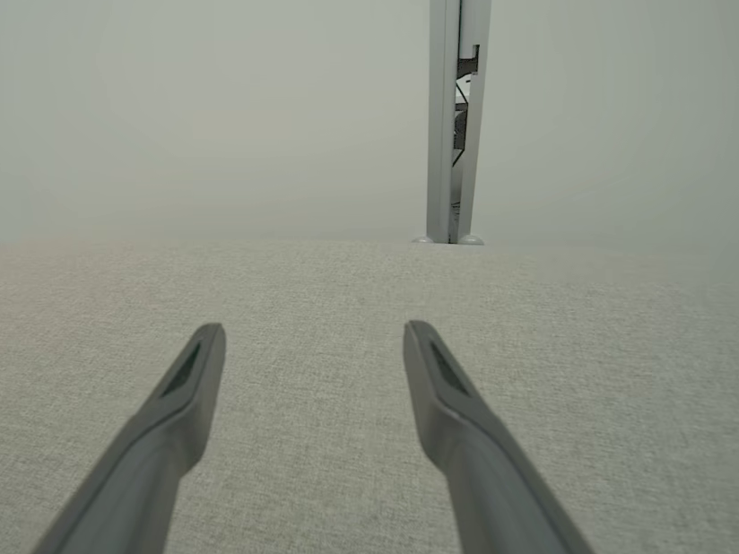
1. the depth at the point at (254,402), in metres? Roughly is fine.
0.23 m.
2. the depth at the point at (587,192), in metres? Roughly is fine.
0.65 m.
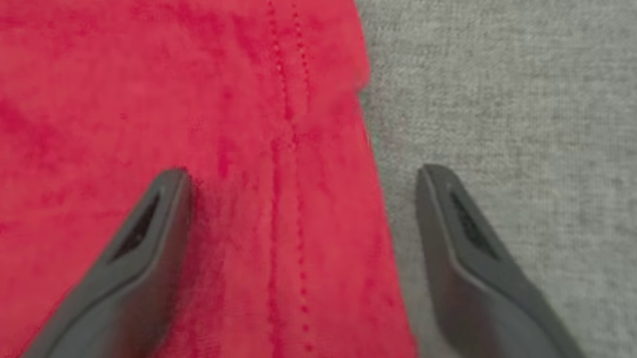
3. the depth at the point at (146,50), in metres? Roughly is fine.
0.13 m.
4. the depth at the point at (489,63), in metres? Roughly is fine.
0.11 m.
